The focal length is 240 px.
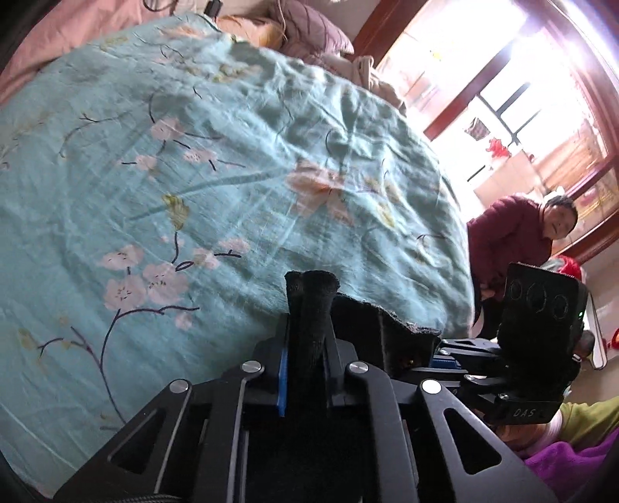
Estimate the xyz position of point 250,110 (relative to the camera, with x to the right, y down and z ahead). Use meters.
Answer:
(-0.053, -0.148, 0.199)

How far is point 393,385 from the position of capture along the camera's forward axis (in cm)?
7.1

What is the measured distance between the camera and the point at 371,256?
0.588 feet

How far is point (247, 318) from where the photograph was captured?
130mm

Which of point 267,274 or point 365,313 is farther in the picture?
point 267,274

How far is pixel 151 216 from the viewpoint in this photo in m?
0.129

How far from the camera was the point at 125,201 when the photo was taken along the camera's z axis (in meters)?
0.124

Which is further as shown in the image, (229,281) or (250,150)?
(250,150)

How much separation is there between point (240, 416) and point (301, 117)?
26.5 cm

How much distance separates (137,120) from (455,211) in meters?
0.360

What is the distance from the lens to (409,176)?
25.2cm

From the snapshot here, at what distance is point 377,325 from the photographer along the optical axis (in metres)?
0.117

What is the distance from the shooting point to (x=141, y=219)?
0.126 m

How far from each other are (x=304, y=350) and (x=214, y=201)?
0.115 meters

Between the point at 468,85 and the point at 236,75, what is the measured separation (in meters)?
1.721

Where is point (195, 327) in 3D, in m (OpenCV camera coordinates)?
(-0.060, 0.037, 0.117)

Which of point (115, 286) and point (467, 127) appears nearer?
point (115, 286)

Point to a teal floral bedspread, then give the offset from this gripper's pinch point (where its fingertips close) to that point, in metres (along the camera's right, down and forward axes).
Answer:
(192,173), offset (-0.081, -0.097, 0.021)

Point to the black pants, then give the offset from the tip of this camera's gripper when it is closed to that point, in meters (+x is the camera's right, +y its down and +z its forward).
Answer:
(359, 321), offset (0.029, -0.003, -0.009)
